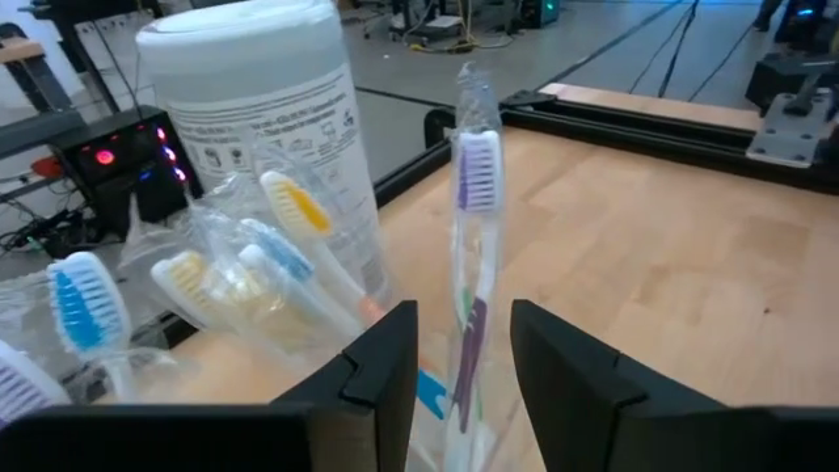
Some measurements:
[INFO] jaw tip to the blue-bristled toothbrush @ (272,256) distance (inches): 2.9
